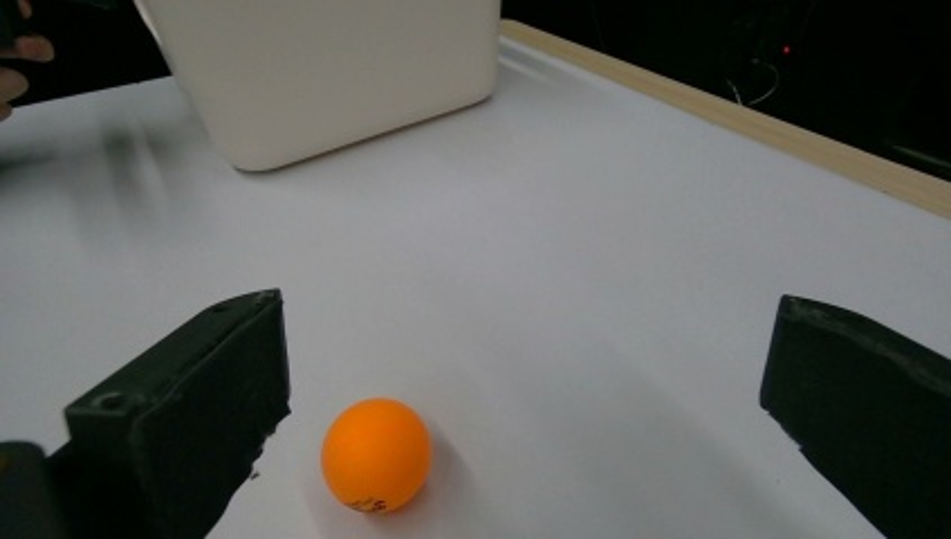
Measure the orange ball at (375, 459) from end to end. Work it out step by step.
Actual size ≈ 3.8 cm
Edge pixels: (375, 398), (375, 510)
Size in pixels = 510 − 398 = 112 px
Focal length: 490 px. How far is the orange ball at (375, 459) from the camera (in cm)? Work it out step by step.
Distance from the camera = focal length × actual size ÷ size in pixels = 490 × 3.8 ÷ 112 = 16.6 cm
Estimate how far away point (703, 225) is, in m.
0.301
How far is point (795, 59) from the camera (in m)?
1.390
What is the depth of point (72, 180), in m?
0.361
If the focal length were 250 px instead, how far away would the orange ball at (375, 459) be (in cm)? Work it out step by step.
Distance from the camera = focal length × actual size ÷ size in pixels = 250 × 3.8 ÷ 112 = 8.5 cm
